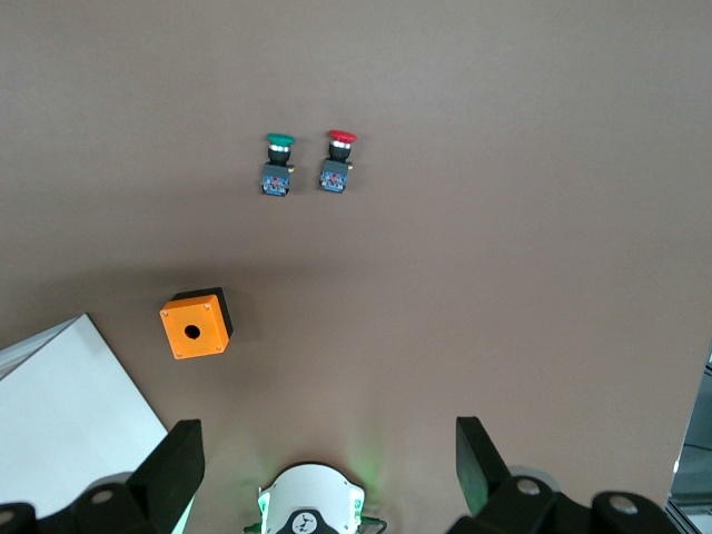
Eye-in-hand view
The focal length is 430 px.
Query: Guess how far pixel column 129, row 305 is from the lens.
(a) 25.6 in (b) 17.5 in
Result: a
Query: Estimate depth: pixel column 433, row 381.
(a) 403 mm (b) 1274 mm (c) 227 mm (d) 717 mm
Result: d
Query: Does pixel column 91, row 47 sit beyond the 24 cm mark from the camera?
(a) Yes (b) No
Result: a
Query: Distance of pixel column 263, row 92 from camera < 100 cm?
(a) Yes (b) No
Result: a
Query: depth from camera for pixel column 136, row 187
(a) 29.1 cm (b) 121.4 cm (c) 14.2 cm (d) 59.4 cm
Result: d
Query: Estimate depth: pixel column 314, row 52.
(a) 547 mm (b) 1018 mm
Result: a
